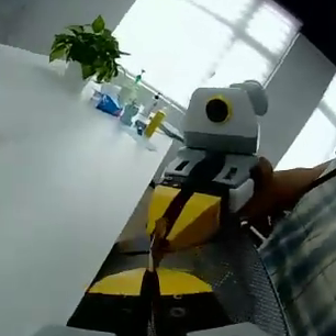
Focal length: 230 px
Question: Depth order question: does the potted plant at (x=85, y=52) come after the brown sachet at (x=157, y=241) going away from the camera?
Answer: Yes

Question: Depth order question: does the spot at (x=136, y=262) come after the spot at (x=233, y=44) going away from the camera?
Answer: No

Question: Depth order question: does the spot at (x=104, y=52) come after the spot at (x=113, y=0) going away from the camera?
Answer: No

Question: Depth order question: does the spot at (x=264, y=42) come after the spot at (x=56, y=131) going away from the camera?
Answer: Yes

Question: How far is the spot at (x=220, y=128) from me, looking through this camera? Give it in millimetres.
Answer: 217mm

